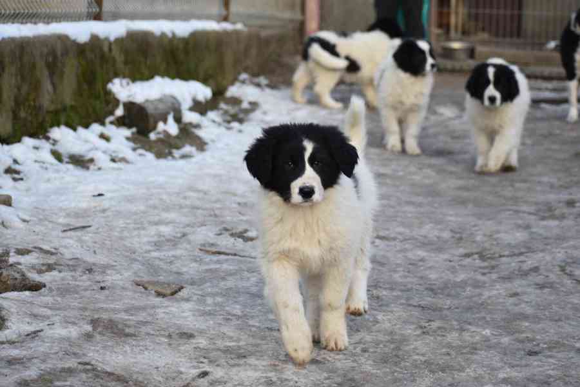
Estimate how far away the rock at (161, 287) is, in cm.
383.6
